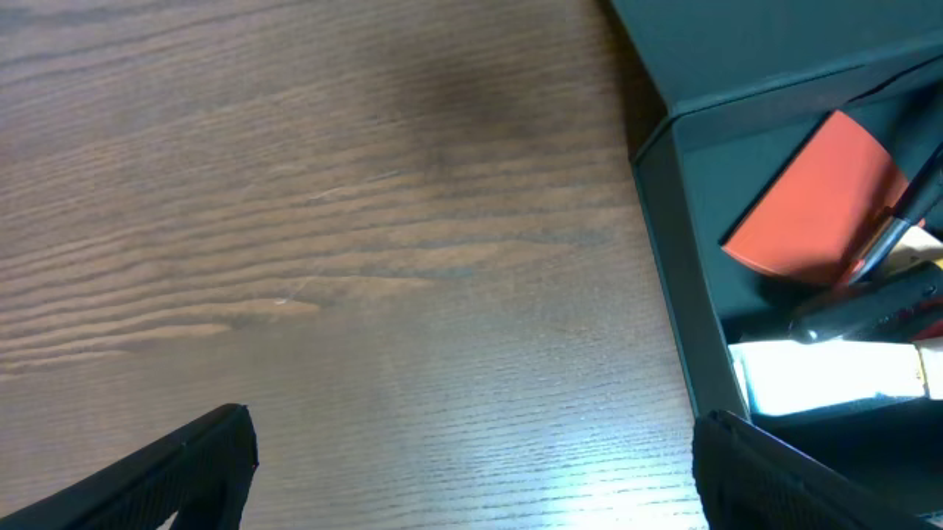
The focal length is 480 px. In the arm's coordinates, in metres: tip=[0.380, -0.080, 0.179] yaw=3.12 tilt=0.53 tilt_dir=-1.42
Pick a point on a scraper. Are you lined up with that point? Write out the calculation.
Scraper: at (818, 206)
Going straight down, the gripper lands at: (505, 342)
Gap right in the image ≈ 0.167 m
Gap up in the image ≈ 0.077 m
Image right, in the arm's axes = (cos(yaw), sin(yaw)) = (cos(3.12), sin(3.12)) = (-1.000, 0.022)
Image up, in the arm's axes = (-sin(yaw), cos(yaw)) = (-0.022, -1.000)
Move = gap right × image right + gap up × image up = 0.167 × (-1.000, 0.022) + 0.077 × (-0.022, -1.000) = (-0.169, -0.073) m
Target = tip + move = (0.380, -0.080) + (-0.169, -0.073) = (0.211, -0.153) m
Length of the move = √((-0.169)² + (-0.073)²) = 0.184 m
Lined up (within 0.02 m)? 0.184 ≥ 0.02, so no
